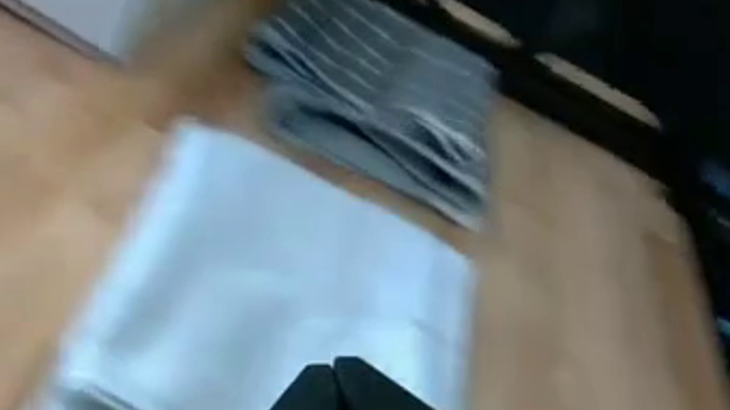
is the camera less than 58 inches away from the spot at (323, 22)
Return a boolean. True
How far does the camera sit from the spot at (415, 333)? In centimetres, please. 40.2 centimetres.
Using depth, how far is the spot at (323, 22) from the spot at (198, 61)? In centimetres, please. 15.0 centimetres.
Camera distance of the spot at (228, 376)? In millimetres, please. 307 millimetres.
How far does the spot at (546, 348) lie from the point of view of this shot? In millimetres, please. 457 millimetres.
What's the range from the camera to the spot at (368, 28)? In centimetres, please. 66.5 centimetres.
